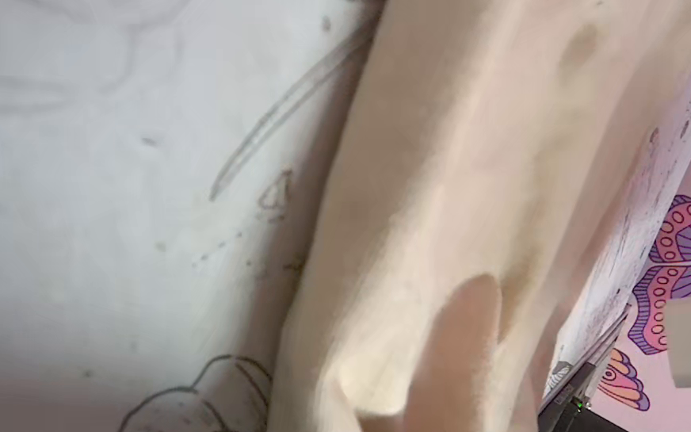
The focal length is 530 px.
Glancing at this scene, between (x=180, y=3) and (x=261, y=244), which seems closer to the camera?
(x=180, y=3)

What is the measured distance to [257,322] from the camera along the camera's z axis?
87 millimetres

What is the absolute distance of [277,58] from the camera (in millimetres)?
70

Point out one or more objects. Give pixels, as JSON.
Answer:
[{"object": "beige t-shirt", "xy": [497, 150]}]

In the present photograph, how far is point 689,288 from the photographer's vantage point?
62.4cm

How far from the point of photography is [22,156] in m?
0.052

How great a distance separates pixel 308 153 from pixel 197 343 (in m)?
0.031

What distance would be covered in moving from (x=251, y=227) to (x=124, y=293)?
0.062 ft

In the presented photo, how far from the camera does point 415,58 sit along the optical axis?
0.077 metres

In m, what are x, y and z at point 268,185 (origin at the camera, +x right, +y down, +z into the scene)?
(-0.011, -0.003, 0.076)

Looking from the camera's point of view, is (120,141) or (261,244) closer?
(120,141)

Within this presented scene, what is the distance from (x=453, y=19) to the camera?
77 millimetres

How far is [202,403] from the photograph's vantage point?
3.31 inches

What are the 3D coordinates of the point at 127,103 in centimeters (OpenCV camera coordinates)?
(-2.2, -1.0, 5.8)

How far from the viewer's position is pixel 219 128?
67mm

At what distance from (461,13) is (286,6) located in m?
0.025

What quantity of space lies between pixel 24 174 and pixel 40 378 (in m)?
0.023
